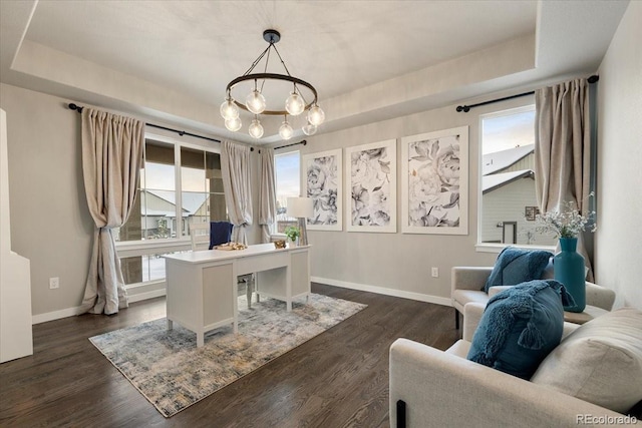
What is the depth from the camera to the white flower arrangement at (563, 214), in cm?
192.9
